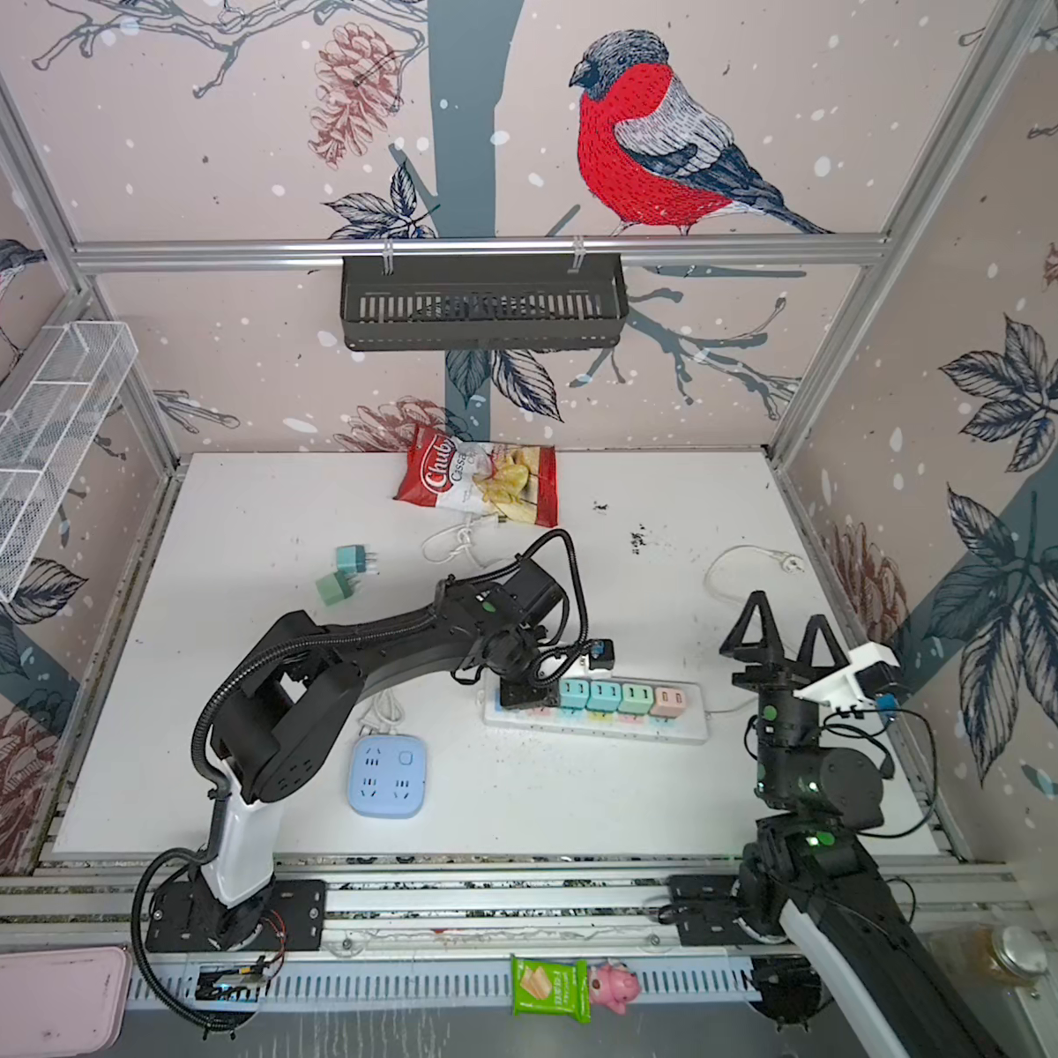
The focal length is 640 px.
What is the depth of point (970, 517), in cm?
79.7
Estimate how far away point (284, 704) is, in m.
0.52
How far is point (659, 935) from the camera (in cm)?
73.3
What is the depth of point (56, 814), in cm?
85.2
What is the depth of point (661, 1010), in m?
0.69
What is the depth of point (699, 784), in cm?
87.1
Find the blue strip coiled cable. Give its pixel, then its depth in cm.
(373, 721), 88.8 cm
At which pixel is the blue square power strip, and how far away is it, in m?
(387, 778), 0.826 m
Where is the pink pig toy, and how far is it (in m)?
(612, 985), 0.682 m
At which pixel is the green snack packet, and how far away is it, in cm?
(537, 988), 69.0 cm
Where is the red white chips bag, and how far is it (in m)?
(520, 484), 1.153 m
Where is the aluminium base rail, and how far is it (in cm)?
(395, 944), 73.3 cm
